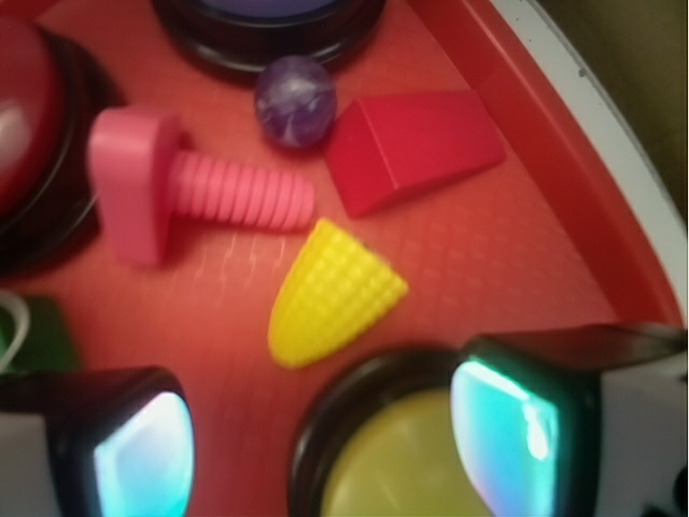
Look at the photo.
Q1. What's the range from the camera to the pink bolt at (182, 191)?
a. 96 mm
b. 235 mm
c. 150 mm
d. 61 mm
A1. a

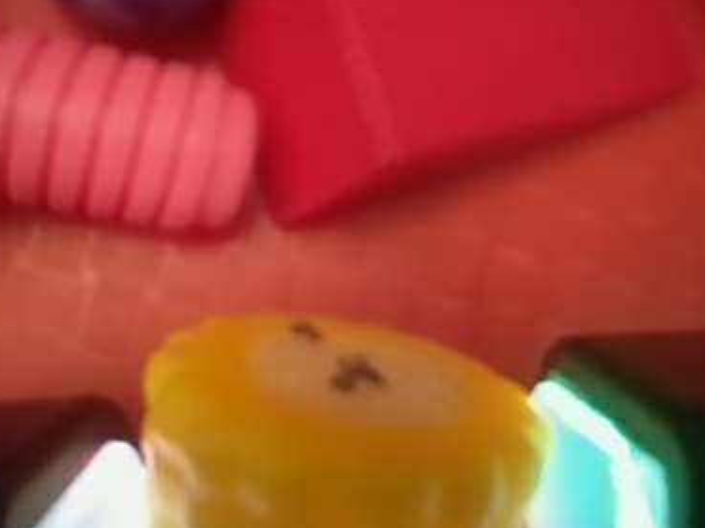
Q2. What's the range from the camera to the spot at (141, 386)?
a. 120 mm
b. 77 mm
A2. b

